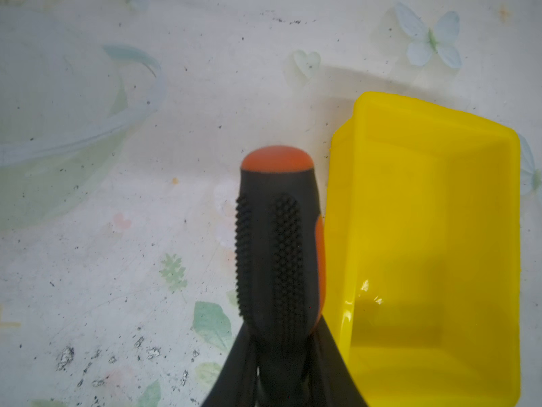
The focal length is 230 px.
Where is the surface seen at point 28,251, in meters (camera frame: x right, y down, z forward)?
(-0.213, 0.039, 0.217)

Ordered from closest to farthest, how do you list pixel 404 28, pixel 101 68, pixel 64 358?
pixel 64 358, pixel 101 68, pixel 404 28

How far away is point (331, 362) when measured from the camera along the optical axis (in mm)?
67

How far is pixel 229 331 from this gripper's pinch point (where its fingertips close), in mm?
164

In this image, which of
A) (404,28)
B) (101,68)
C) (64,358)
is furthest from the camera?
(404,28)

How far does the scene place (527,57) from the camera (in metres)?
0.33

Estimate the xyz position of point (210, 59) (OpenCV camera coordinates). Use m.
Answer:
(-0.066, -0.149, 0.253)

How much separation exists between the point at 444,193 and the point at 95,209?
39.4 cm

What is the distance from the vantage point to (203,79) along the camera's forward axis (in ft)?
0.82

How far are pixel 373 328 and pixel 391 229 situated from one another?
10.7 cm

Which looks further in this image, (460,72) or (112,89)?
(460,72)

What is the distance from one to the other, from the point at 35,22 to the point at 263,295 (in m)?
0.34

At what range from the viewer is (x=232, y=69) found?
0.26 meters

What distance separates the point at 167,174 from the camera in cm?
23.8

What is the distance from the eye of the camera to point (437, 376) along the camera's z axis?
209 millimetres

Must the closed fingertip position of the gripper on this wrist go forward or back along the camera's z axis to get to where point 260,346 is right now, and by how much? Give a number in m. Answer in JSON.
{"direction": "back", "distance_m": 0.019}

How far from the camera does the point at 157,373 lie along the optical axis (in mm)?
224

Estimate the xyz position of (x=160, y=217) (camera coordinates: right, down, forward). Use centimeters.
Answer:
(-10.9, 1.3, 23.4)

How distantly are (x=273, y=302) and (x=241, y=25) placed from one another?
29.3 centimetres

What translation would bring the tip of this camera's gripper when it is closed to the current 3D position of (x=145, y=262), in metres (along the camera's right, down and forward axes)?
(-0.125, 0.004, 0.134)

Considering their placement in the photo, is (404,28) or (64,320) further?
(404,28)

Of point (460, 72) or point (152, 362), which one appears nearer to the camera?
point (152, 362)

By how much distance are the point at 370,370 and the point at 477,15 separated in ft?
1.57

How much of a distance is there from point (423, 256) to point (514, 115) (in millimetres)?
259

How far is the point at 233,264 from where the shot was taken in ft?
0.79

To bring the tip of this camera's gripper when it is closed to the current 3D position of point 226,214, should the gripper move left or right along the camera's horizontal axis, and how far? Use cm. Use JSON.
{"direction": "left", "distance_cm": 5.1}

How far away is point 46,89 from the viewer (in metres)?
0.23
